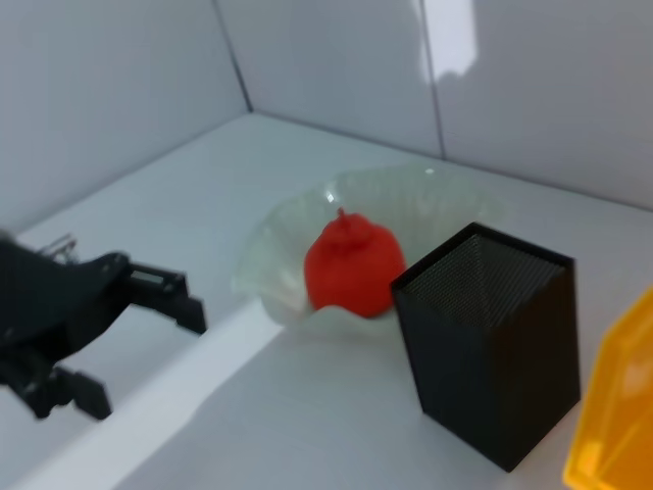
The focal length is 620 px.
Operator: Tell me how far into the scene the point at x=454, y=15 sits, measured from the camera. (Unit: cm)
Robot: 57.0 centimetres
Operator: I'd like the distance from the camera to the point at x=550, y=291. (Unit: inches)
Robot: 12.6 inches
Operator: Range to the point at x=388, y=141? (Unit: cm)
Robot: 74.5 centimetres
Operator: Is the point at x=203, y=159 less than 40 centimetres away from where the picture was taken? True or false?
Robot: false
